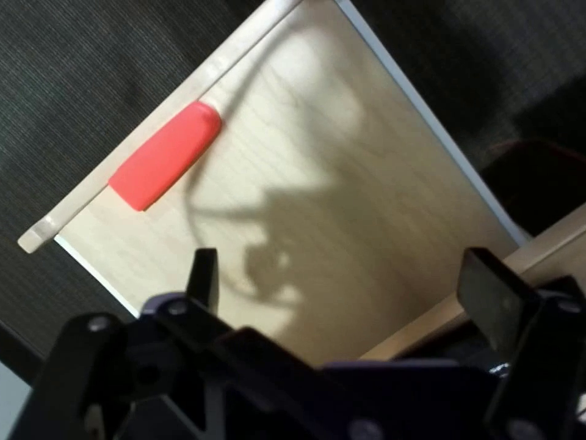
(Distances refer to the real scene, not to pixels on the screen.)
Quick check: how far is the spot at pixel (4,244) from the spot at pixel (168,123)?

42.3 in

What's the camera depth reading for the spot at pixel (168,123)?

14.7 in

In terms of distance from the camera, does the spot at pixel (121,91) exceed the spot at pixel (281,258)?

yes

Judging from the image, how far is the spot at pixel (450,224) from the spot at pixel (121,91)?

35.3 in

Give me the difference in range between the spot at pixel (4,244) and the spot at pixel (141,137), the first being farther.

31.2 in

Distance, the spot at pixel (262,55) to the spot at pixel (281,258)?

7.3 in

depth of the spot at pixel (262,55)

14.5 in

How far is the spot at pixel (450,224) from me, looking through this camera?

16.4 in

